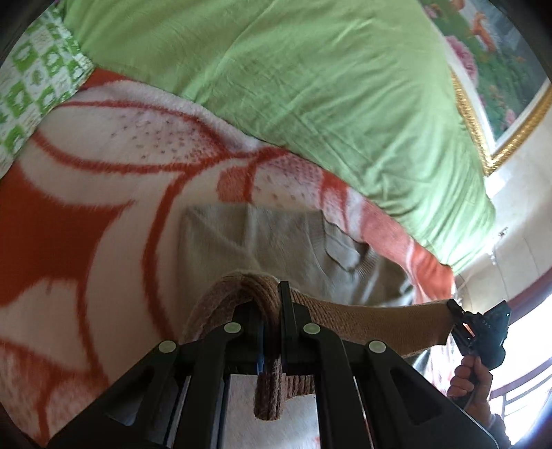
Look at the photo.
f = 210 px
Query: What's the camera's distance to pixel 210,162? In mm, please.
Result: Maybe 271mm.
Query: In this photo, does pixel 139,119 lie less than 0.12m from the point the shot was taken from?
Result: No
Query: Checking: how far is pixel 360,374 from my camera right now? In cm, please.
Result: I'd estimate 6.1cm.
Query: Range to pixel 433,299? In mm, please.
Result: Estimated at 498mm.
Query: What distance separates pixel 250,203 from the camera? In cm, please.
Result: About 26.1cm.
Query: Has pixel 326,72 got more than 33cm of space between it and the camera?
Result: No
